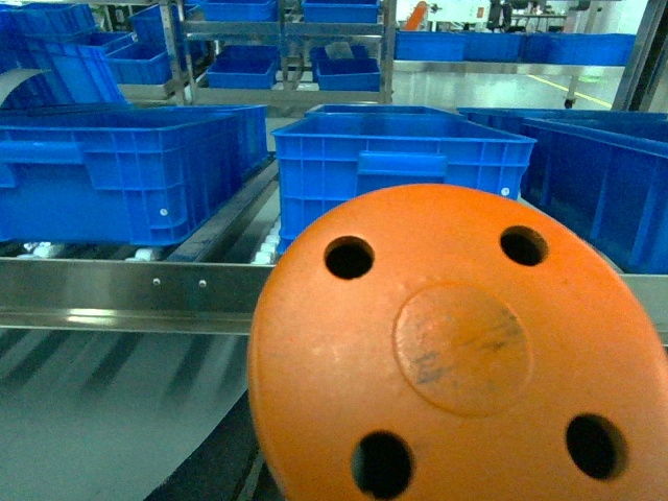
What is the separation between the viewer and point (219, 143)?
2.560 feet

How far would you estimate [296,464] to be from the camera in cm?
6.5

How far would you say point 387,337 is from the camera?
0.073 meters

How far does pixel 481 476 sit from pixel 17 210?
0.686 metres

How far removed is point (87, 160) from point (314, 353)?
0.573 meters

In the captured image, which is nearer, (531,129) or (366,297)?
(366,297)

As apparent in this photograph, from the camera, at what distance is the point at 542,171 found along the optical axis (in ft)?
2.614

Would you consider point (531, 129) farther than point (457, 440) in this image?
Yes

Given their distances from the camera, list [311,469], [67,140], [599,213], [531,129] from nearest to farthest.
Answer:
[311,469] < [67,140] < [599,213] < [531,129]

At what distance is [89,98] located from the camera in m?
1.156

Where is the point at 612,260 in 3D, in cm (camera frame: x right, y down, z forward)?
(38.0, 0.1, 58.9)

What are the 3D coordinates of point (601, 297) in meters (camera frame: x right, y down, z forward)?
(0.047, 0.007, 0.076)

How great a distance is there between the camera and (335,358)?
7.2 centimetres

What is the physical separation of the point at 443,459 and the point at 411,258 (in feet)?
0.115

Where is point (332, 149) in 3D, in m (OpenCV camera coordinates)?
(-0.011, -0.130, 0.496)

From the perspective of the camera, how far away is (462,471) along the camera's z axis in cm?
6.4

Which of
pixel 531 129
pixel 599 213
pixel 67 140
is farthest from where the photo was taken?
pixel 531 129

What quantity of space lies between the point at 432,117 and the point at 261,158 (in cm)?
53.3

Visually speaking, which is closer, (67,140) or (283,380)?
(283,380)

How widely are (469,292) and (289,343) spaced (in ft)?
0.109

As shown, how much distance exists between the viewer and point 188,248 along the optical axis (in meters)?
0.556

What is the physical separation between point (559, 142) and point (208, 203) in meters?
0.618

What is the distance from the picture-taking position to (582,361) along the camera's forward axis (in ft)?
0.230
